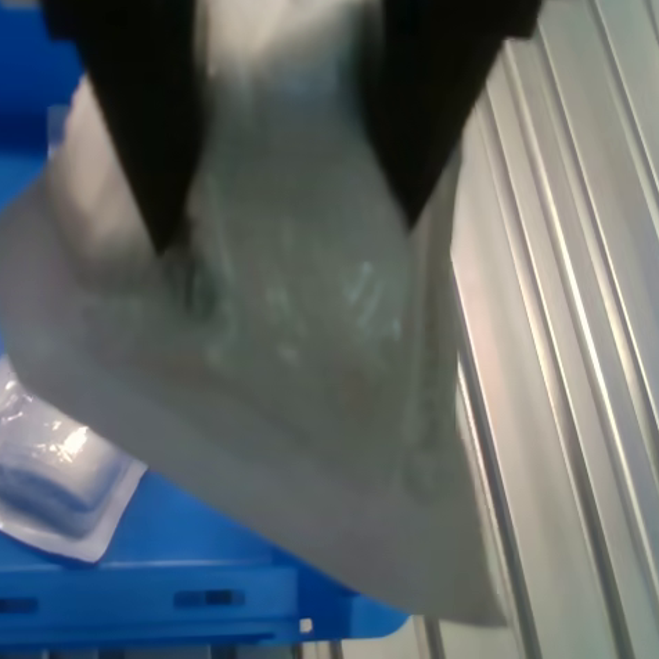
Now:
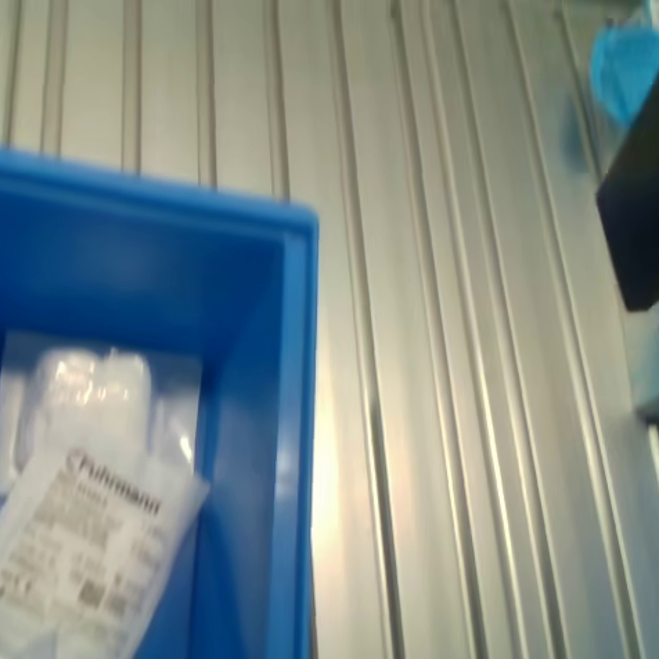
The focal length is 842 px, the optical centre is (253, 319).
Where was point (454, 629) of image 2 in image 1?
[524, 363]
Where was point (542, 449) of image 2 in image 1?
[596, 193]
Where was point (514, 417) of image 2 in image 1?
[565, 165]
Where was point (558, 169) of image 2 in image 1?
out of view
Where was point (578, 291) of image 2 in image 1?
[619, 42]
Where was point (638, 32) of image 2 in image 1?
out of view
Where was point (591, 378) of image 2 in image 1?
[641, 124]
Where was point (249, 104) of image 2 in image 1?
out of view
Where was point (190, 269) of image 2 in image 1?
out of view
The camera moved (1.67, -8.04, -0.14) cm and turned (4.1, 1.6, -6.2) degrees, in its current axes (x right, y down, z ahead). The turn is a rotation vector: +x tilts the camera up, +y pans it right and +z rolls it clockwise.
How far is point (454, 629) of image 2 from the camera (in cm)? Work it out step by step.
Match in image 1: (524, 363)
Lens distortion: small
With the camera's turn undone = (524, 363) rotated by (-4.1, -1.6, 6.2) degrees = (491, 451)
Shift in y = 451 - 629 = -178 px
Pixels from centre = 451 - 319 = 132 px
Depth = (focal length * move down - pixels from centre * move ahead) / shift = (842 * (-8.04) - 132 * (-0.14)) / (-178) = (-6769.68 - (-18.48)) / (-178) = -6751.2 / (-178) = 37.9 cm
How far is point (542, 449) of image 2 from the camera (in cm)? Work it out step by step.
Match in image 1: (596, 193)
Lens distortion: small
With the camera's turn undone = (596, 193) rotated by (-4.1, -1.6, 6.2) degrees = (575, 291)
Shift in y = 291 - 449 = -158 px
Pixels from centre = 291 - 319 = -28 px
Depth = (focal length * move down - pixels from centre * move ahead) / shift = (842 * (-8.04) - (-28) * (-0.14)) / (-158) = (-6769.68 - 3.92) / (-158) = -6773.6 / (-158) = 42.9 cm
